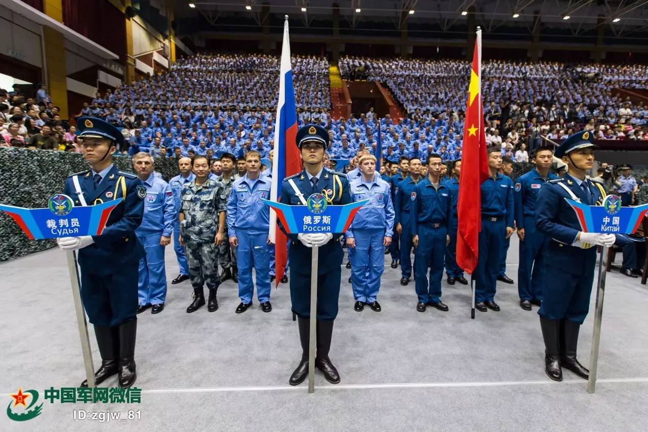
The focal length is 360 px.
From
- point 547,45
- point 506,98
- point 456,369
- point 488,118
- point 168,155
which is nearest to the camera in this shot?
point 456,369

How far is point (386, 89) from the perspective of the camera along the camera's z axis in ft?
70.4

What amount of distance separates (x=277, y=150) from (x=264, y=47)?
31.3 m

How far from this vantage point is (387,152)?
40.2ft

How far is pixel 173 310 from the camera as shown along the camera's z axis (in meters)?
3.85

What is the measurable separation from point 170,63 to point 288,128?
27716 millimetres

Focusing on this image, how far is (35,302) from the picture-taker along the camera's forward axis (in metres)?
4.01

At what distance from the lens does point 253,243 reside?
12.6 feet

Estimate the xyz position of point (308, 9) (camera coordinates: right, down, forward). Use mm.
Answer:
(-1263, -16860, 29172)

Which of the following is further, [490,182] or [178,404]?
[490,182]

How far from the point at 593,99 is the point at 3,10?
27.1 m

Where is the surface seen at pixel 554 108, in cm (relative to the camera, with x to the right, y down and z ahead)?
(1098, -513, 1697)

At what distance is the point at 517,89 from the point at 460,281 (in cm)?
1985

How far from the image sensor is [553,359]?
264cm

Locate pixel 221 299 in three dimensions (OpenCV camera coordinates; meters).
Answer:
(-1.21, 0.99, 4.21)

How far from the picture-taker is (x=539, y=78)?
2352 cm

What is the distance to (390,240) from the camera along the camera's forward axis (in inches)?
151

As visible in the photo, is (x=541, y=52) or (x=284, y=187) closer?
(x=284, y=187)

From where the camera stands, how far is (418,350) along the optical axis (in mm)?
3000

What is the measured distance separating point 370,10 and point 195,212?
3005 centimetres

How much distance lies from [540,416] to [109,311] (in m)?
2.87

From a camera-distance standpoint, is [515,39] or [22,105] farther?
[515,39]

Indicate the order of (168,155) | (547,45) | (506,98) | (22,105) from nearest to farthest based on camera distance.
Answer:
(22,105) < (168,155) < (506,98) < (547,45)
